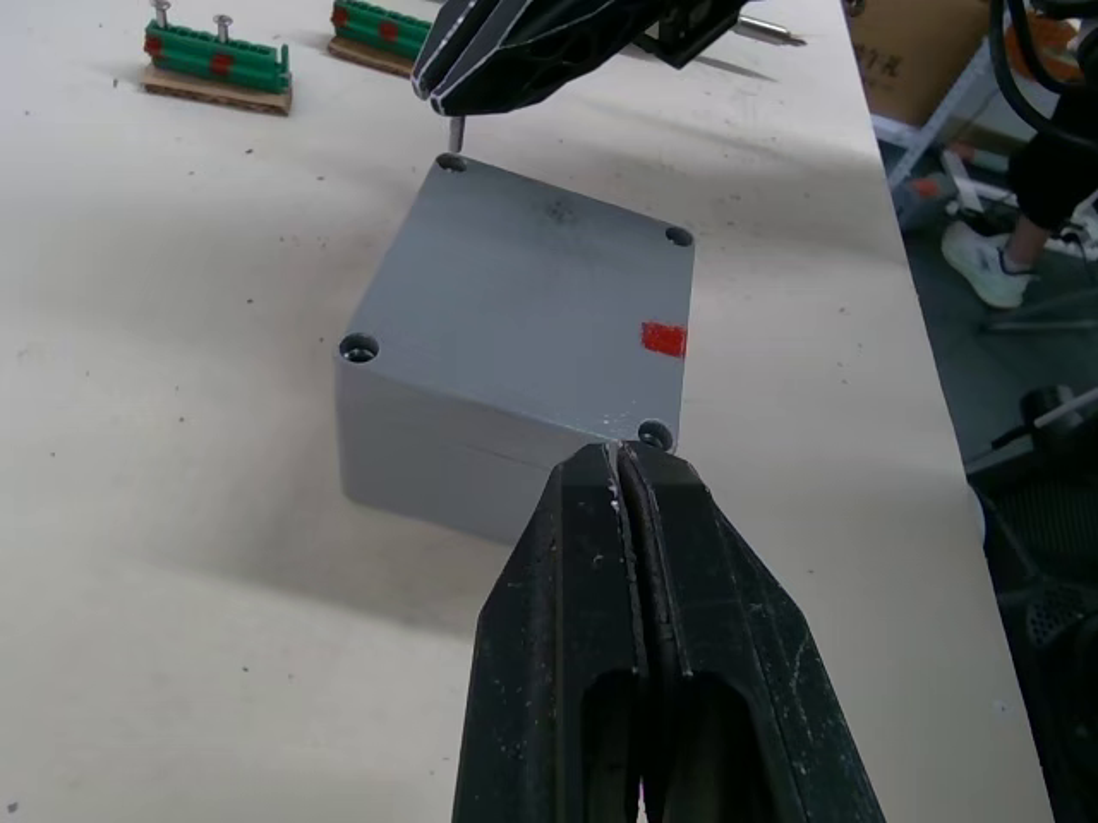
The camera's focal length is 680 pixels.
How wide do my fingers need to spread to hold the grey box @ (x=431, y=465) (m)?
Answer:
0.071 m
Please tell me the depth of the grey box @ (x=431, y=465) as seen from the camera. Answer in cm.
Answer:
15.3 cm
